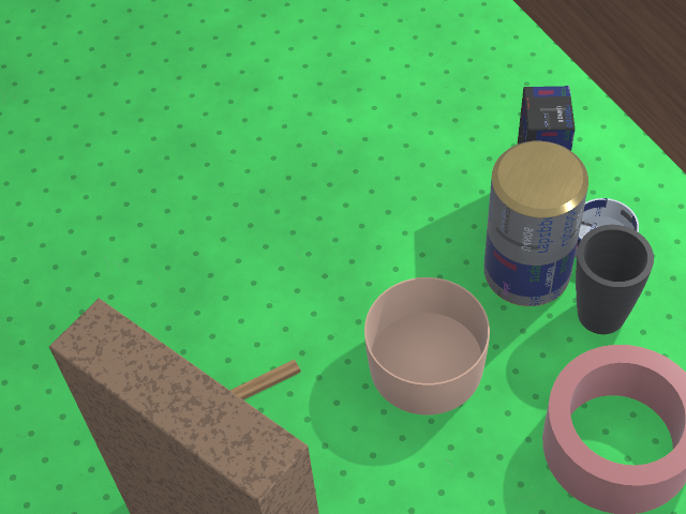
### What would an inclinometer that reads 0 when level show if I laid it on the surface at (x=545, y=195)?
Roughly 0°

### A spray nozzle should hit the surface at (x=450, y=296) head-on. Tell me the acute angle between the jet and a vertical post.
Roughly 88°

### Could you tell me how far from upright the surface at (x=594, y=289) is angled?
Roughly 4°

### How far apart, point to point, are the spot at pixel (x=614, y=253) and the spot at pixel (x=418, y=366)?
Roughly 16.3 cm

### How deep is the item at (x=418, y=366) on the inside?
Roughly 4.4 cm

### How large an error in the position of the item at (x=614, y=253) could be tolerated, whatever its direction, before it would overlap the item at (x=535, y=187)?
Roughly 0.6 cm

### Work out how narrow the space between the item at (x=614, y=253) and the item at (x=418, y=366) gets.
Roughly 6.9 cm

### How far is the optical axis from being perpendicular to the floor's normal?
Roughly 56°

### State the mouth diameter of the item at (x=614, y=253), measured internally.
Roughly 4.4 cm

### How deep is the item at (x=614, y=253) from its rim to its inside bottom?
Roughly 7.4 cm

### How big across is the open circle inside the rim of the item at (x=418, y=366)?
Roughly 8.5 cm

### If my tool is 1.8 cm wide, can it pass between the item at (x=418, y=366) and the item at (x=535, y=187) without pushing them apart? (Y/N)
Y

